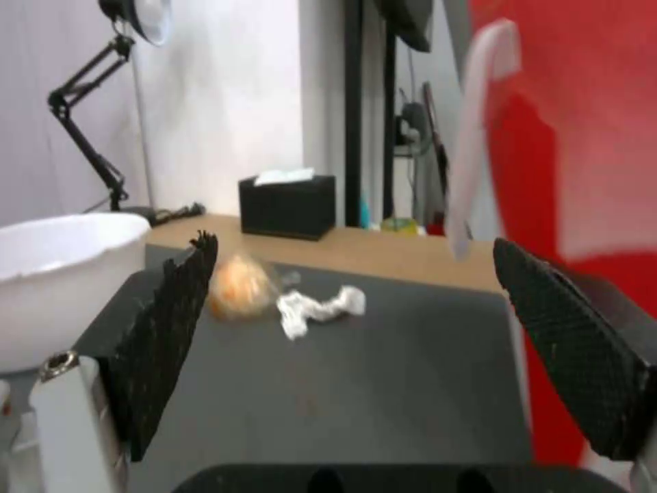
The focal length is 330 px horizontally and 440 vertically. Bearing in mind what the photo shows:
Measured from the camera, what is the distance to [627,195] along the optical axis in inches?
5.55

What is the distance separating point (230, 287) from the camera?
0.431 metres

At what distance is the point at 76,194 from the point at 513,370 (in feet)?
4.466

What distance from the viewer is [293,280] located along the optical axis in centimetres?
53.9

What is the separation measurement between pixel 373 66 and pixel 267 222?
0.690 meters

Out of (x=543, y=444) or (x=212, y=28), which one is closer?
(x=543, y=444)

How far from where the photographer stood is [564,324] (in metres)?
0.089

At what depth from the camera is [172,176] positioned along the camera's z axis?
1039 millimetres

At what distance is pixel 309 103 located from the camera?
0.868 m

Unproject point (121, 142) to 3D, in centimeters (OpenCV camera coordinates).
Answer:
(-64.7, -24.0, 102.3)

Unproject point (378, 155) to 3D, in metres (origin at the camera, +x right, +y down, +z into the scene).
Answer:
(0.197, -0.280, 1.385)

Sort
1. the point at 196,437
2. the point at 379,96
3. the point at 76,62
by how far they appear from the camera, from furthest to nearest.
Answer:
the point at 379,96 → the point at 76,62 → the point at 196,437

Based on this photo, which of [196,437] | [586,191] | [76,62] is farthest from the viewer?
[76,62]

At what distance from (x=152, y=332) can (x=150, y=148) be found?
1130 mm

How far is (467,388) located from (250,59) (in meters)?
0.778

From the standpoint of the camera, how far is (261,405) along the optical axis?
31.3 cm

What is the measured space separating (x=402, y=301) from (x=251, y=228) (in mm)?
444

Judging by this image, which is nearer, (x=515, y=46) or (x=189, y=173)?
(x=515, y=46)

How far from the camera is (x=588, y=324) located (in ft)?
0.265

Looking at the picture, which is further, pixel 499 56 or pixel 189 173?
pixel 189 173

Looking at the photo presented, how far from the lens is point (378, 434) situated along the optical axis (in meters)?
0.282

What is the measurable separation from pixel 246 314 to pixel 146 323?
0.365 meters

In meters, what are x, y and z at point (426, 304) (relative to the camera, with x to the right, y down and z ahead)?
(0.134, 0.062, 0.466)
